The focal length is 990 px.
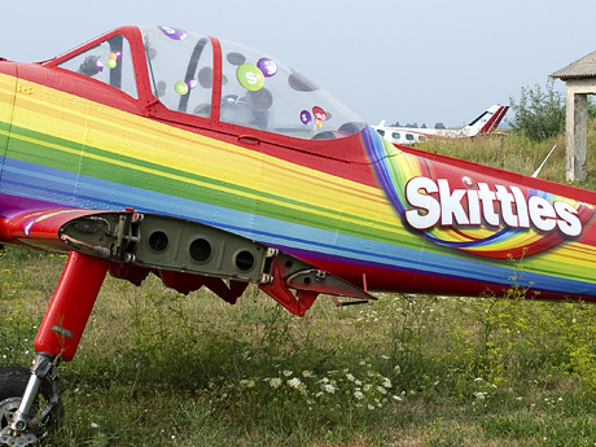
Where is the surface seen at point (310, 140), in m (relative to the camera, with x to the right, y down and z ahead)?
(0.08, -0.56, 6.69)

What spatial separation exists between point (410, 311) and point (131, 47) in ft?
14.3

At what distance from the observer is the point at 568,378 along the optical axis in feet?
24.1

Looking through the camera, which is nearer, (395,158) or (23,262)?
(395,158)

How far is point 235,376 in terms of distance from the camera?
7.10 m

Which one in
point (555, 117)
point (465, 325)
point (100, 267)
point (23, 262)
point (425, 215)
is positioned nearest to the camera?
point (100, 267)

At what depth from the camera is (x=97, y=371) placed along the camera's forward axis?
7342 millimetres

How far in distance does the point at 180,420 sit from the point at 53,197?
1.61 metres

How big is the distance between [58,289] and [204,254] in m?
0.90

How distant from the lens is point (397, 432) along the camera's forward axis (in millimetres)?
6330

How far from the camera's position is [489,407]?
6770 mm

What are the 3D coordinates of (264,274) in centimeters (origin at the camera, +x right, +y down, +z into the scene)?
(-21, 32, 634)

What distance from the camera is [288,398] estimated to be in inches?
260

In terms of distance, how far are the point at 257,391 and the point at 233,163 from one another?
1566mm

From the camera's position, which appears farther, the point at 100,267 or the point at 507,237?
the point at 507,237

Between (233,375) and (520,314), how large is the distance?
2.16m

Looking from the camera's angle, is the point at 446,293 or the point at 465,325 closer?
the point at 446,293

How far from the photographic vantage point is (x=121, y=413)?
246 inches

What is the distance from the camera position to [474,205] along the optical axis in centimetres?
711

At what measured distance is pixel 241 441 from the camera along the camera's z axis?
19.9 ft

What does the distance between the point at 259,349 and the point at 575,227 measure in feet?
8.30

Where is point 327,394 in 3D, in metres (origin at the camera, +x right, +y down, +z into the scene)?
(0.19, 1.14, 6.70)

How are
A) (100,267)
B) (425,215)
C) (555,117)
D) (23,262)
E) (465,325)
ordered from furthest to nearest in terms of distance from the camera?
(555,117) > (23,262) > (465,325) > (425,215) > (100,267)
